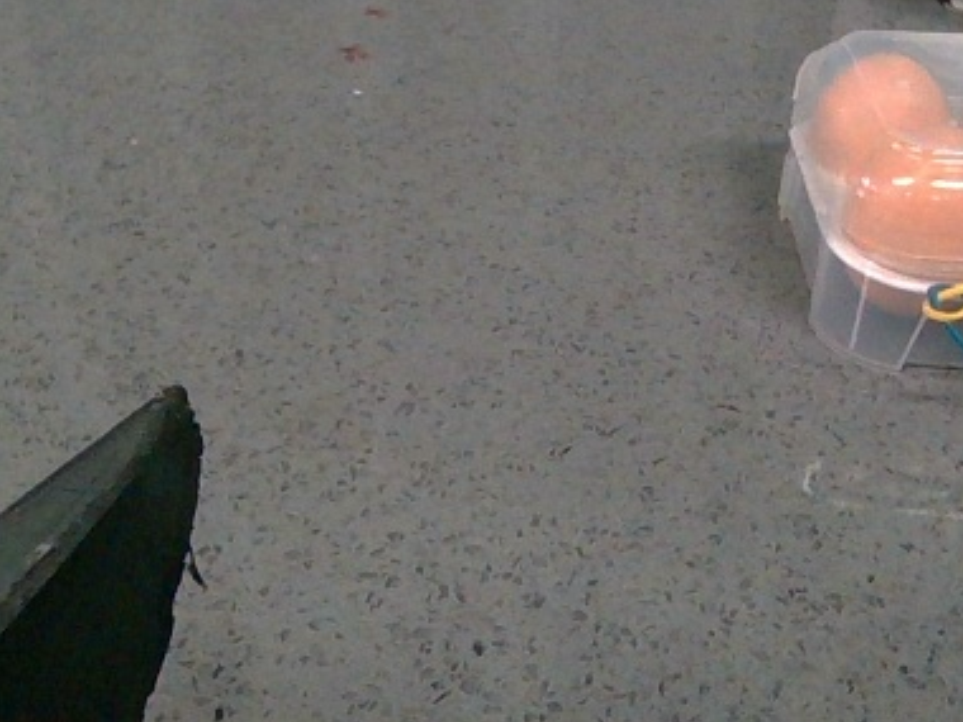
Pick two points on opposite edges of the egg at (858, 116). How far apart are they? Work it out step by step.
Real span ≈ 4.2 cm
Edges: (814, 144), (931, 73)
Apparent span = sqrt((931 - 814)^2 + (144 - 73)^2) = 137 px
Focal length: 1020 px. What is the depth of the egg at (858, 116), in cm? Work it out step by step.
Depth = focal length * real span / apparent span = 1020 * 4.2 / 137 = 31.3 cm
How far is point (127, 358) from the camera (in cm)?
27.1
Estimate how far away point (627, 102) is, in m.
0.42
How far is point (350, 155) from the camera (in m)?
0.37
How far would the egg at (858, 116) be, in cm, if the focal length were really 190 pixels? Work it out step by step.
Depth = focal length * real span / apparent span = 190 * 4.2 / 137 = 5.8 cm
